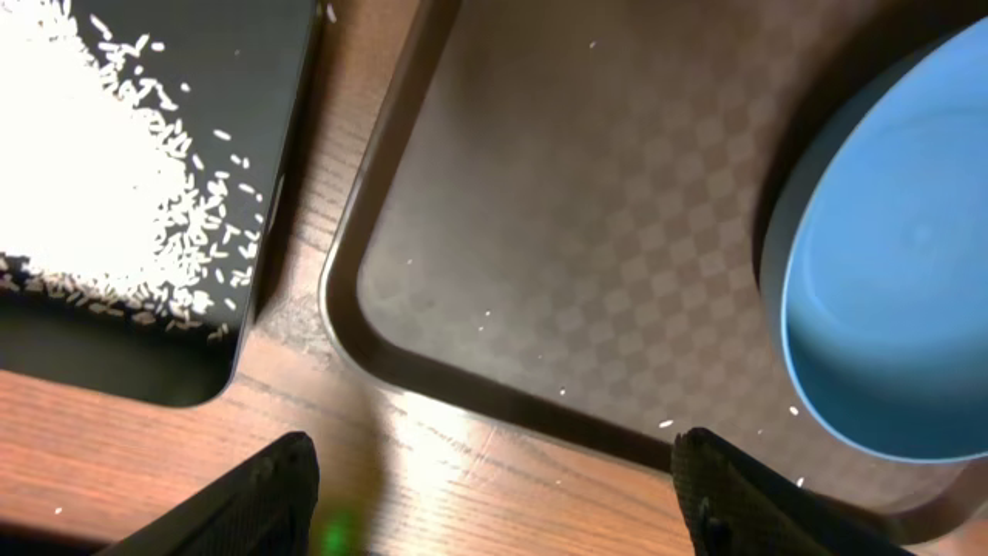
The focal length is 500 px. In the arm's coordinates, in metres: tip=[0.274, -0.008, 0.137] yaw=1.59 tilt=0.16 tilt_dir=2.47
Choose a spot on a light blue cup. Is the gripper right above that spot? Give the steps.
Light blue cup: pixel (876, 240)
Going straight down, the gripper lands at: (463, 248)
Gap right in the picture ~ 0.207 m
Gap up in the picture ~ 0.001 m
Picture right, in the arm's axes = (cos(yaw), sin(yaw)) = (cos(1.59), sin(1.59)) = (-0.019, 1.000)
Picture up, in the arm's axes = (-sin(yaw), cos(yaw)) = (-1.000, -0.019)
Move = gap right * picture right + gap up * picture up = 0.207 * (-0.019, 1.000) + 0.001 * (-1.000, -0.019) = (-0.005, 0.207) m
Goal = tip + move = (0.274, -0.008) + (-0.005, 0.207) = (0.269, 0.199) m
Length of the move = sqrt((-0.005)**2 + 0.207**2) = 0.207 m
Lined up (within 0.02 m)? 0.207 >= 0.02, so no
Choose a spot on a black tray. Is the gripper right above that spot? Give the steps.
Black tray: pixel (598, 124)
Going straight down, the gripper lands at: (463, 248)
Gap right in the picture ~ 0.059 m
Gap up in the picture ~ 0.056 m
Picture right, in the arm's axes = (cos(yaw), sin(yaw)) = (cos(1.59), sin(1.59)) = (-0.019, 1.000)
Picture up, in the arm's axes = (-sin(yaw), cos(yaw)) = (-1.000, -0.019)
Move = gap right * picture right + gap up * picture up = 0.059 * (-0.019, 1.000) + 0.056 * (-1.000, -0.019) = (-0.057, 0.058) m
Goal = tip + move = (0.274, -0.008) + (-0.057, 0.058) = (0.217, 0.050) m
Length of the move = sqrt((-0.057)**2 + 0.058**2) = 0.081 m
Lined up (within 0.02 m)? 0.081 >= 0.02, so no
